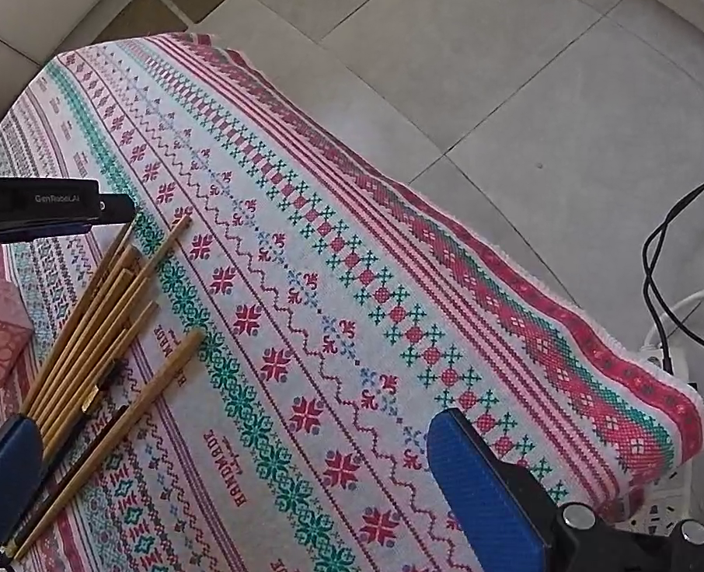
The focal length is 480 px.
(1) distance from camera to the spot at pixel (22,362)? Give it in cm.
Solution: 30 cm
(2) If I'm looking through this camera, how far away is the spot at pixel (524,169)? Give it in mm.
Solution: 466 mm
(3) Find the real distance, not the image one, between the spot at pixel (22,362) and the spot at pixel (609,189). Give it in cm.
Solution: 54 cm
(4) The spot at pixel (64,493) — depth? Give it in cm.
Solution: 23 cm
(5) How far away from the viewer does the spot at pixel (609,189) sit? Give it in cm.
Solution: 42 cm
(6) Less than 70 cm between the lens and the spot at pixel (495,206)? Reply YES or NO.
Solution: YES
